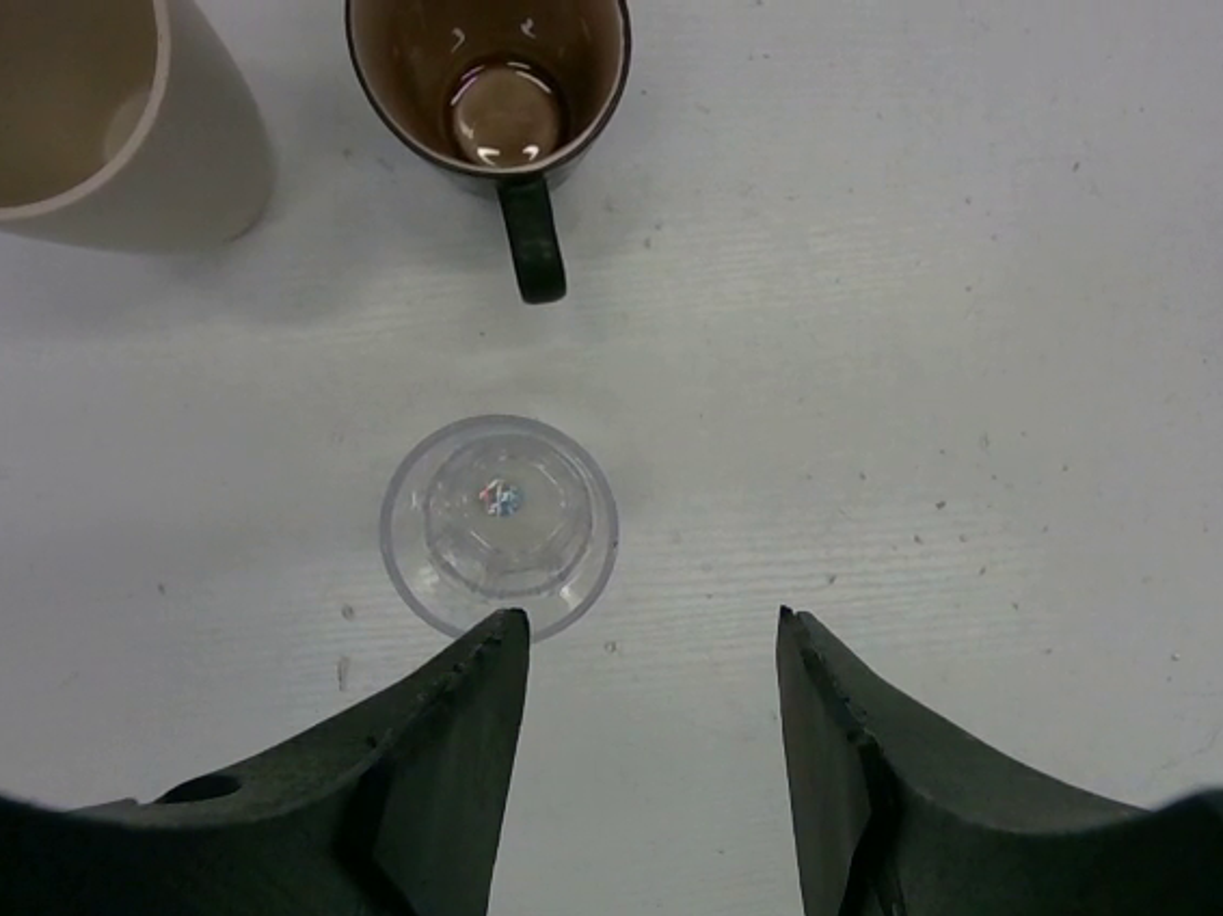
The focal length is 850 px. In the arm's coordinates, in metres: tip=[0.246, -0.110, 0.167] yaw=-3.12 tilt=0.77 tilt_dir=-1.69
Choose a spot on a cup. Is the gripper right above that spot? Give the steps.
Cup: pixel (498, 87)
Where the gripper would land: (603, 557)
Error right in the picture: about -0.036 m
Error up in the picture: about 0.156 m
Picture right, in the arm's axes = (cos(yaw), sin(yaw)) = (cos(-3.12), sin(-3.12)) = (-1.000, -0.022)
Picture up, in the arm's axes = (-sin(yaw), cos(yaw)) = (0.022, -1.000)
Move = error right * picture right + error up * picture up = -0.036 * (-1.000, -0.022) + 0.156 * (0.022, -1.000) = (0.039, -0.155) m
New position = tip + move = (0.246, -0.110) + (0.039, -0.155) = (0.285, -0.265) m
Distance to move = sqrt(0.039^2 + (-0.155)^2) = 0.160 m
Lined up (within 0.02 m)? 0.160 >= 0.02, so no
